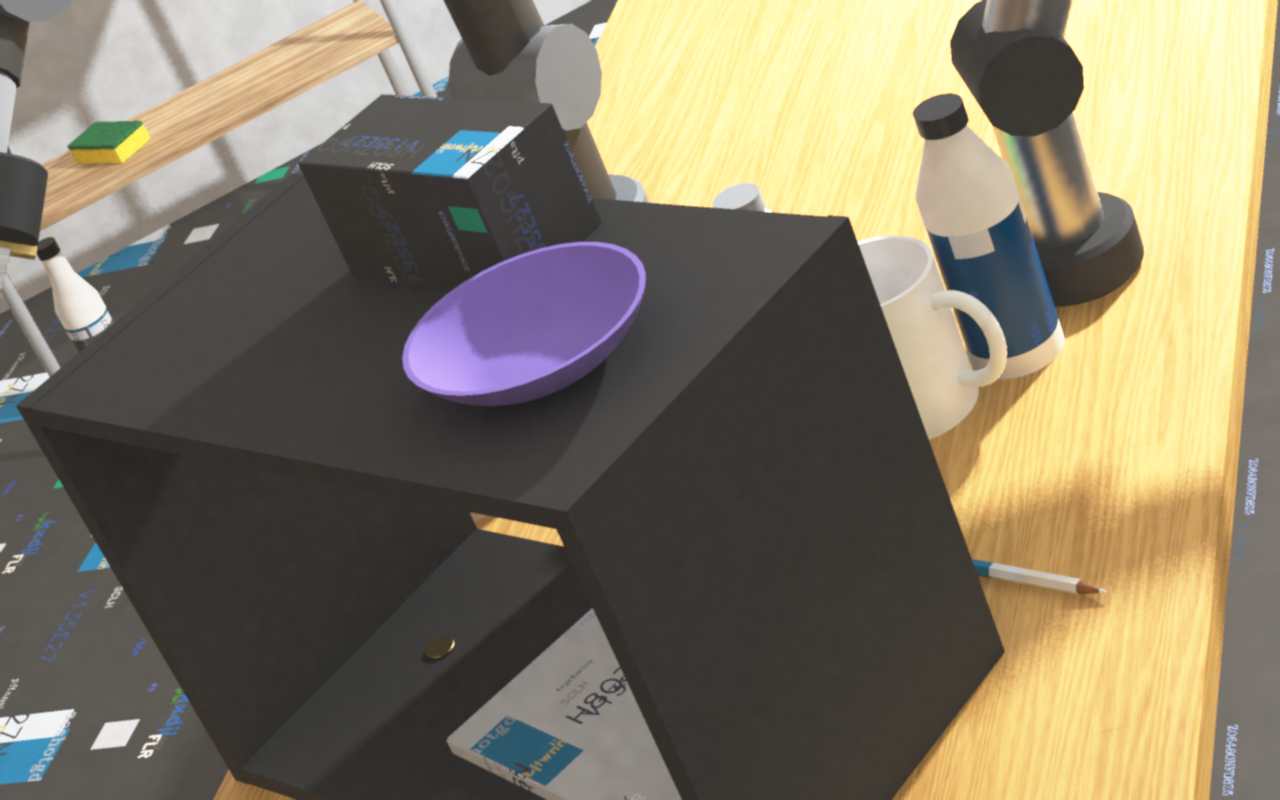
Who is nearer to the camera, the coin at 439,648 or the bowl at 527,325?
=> the bowl
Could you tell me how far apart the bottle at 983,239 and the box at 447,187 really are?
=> 0.39 m
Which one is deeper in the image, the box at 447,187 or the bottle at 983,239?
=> the bottle
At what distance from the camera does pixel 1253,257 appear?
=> 1.60 m
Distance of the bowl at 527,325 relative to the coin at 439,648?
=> 0.34 m
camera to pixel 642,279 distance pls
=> 1.16 m
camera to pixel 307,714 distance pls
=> 1.49 m
